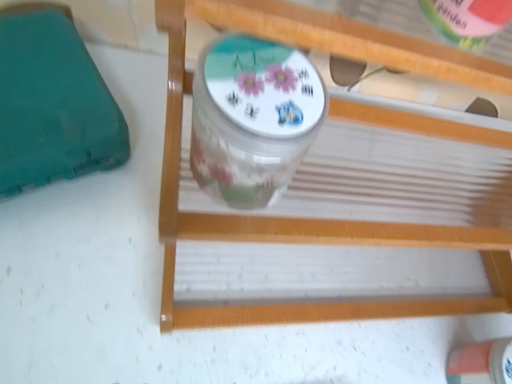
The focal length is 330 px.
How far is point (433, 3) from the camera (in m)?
0.185
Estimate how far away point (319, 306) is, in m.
0.390
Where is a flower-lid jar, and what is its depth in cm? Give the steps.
Position in the image: (261, 96)
Edge pixels: (193, 111), (314, 139)
Span in the image = √((314 − 193)² + (139 − 111)²) = 124 px
Real span ≈ 7.4 cm
Depth = focal length × real span ÷ span in the image = 330 × 7.4 ÷ 124 = 19.7 cm
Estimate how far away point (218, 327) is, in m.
0.345
